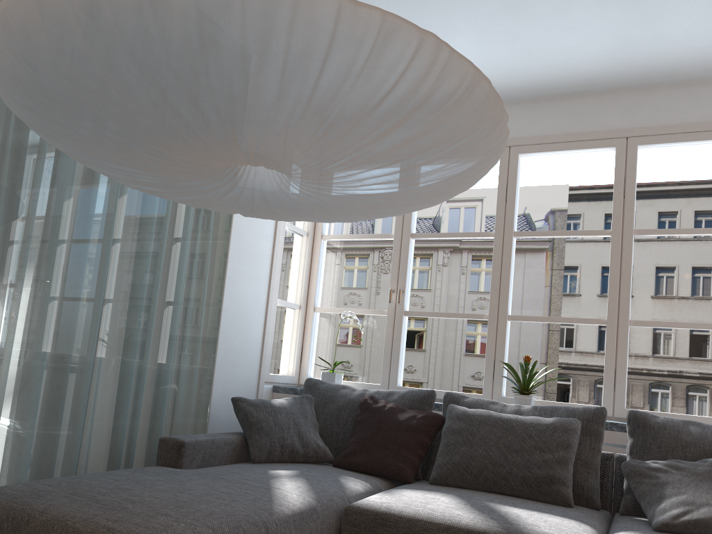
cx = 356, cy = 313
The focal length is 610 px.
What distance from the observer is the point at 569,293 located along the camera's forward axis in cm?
5749

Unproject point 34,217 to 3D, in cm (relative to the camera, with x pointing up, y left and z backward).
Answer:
(38, 129, -247)

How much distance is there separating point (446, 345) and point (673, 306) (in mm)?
20702

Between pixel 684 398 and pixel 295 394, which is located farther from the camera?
pixel 684 398

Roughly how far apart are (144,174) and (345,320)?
239 centimetres

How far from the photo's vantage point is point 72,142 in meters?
1.70

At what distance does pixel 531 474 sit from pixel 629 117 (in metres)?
2.25

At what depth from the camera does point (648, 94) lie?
11.9 ft

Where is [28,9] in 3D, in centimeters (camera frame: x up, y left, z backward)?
(62, 67, -126)

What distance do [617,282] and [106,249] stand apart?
276 centimetres

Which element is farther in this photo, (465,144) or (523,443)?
(523,443)

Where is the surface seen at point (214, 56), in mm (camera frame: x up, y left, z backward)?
(517, 285, -1239)

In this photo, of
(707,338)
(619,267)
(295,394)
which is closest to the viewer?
(619,267)

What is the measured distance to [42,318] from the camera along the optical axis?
2520 mm

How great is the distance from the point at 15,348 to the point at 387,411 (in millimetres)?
1761

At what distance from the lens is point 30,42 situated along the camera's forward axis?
132 cm

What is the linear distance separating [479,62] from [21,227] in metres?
2.58

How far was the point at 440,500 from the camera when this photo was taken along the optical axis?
2.56m

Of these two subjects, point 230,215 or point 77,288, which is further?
point 230,215

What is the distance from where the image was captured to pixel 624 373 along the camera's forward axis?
3.47 m

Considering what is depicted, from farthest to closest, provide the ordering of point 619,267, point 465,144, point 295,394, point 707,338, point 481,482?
point 707,338, point 295,394, point 619,267, point 481,482, point 465,144

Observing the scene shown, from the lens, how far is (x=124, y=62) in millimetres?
1288

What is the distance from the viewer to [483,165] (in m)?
1.76
